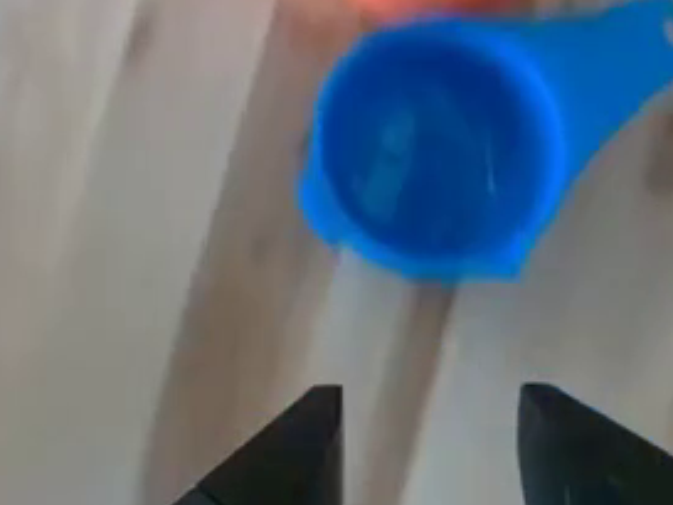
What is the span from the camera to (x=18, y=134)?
0.878 feet

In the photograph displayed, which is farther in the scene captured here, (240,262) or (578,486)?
(240,262)

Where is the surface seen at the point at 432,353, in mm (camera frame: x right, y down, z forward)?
(34, 35, 276)

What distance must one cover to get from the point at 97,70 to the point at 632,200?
19.3 cm

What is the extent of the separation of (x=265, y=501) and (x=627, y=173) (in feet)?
0.825

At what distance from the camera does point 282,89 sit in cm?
27.8

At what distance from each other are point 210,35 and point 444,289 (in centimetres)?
11.9

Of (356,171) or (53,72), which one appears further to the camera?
(53,72)

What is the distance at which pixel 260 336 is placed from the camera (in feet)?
0.888

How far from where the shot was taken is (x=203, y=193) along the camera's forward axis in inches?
10.73

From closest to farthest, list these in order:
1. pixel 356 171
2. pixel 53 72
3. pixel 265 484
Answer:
pixel 265 484 → pixel 356 171 → pixel 53 72

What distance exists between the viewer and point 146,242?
0.883ft

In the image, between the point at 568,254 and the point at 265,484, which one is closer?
the point at 265,484

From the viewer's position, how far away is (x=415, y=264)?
23.6 centimetres

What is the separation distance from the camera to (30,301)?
0.264 meters

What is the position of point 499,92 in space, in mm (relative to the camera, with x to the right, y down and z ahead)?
(52, -51, 254)

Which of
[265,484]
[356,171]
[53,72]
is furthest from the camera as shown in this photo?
[53,72]

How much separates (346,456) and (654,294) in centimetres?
12.6

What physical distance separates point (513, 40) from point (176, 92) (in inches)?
4.45

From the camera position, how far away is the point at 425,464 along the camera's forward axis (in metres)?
0.273

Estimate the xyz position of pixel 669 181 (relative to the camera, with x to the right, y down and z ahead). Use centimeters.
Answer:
(12.3, -2.6, 29.0)

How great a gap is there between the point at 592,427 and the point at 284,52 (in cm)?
21.5

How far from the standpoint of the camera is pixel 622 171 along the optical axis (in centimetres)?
28.9
